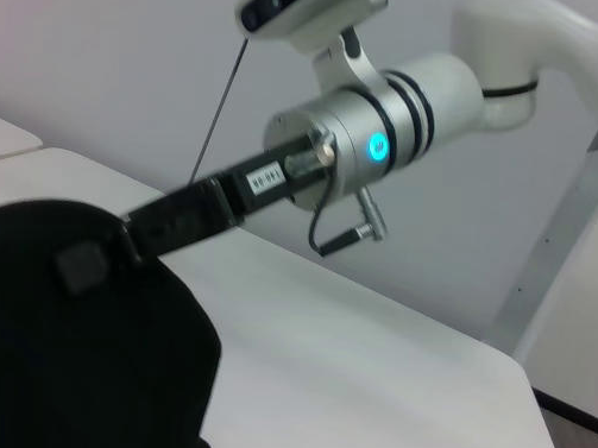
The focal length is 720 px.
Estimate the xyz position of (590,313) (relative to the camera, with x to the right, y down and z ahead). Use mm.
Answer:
(841, 258, 2168)

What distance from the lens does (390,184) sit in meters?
0.839

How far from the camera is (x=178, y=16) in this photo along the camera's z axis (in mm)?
820

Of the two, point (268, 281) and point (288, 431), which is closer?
point (288, 431)

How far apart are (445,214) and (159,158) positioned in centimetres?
34.3

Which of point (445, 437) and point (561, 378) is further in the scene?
point (561, 378)

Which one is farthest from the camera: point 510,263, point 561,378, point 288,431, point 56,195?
point 561,378

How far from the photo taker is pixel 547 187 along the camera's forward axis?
32.26 inches

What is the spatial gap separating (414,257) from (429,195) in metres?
0.076

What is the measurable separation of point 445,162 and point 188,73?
0.312 metres

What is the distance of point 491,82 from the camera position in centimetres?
49.9

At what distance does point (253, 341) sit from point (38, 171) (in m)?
0.314

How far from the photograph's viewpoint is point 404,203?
2.768 feet

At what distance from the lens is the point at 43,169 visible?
2.473 ft

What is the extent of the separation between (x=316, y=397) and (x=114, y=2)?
1.716 feet

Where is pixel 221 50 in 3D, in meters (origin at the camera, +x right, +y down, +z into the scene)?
(-0.089, -0.200, 0.825)

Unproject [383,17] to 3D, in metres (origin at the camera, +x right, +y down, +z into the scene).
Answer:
(0.092, -0.226, 0.794)

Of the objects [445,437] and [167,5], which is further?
[167,5]

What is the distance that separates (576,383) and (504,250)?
62.01 inches

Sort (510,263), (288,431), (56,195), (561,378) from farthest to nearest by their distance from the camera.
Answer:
(561,378)
(510,263)
(56,195)
(288,431)

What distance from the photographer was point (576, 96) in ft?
2.588

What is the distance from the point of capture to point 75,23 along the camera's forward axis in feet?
2.736

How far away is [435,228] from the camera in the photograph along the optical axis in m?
0.846
